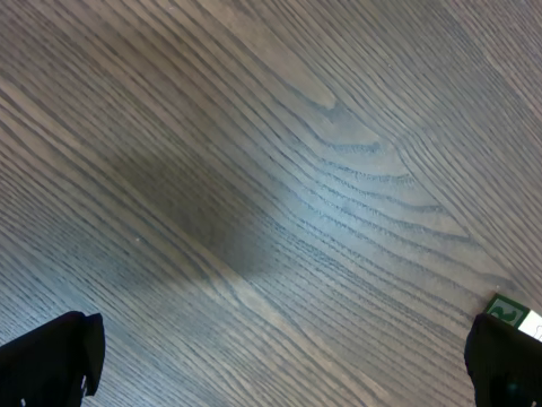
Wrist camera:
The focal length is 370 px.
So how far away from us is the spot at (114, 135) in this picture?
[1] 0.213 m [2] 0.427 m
1
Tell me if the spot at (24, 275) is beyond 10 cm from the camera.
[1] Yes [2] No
1
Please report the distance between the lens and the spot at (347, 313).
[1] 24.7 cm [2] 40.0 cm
1
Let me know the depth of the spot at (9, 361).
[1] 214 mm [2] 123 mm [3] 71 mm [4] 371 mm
3
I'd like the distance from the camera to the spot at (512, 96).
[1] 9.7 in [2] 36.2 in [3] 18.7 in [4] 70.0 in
1
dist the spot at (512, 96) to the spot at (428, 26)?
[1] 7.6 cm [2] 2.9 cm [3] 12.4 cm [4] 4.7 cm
1
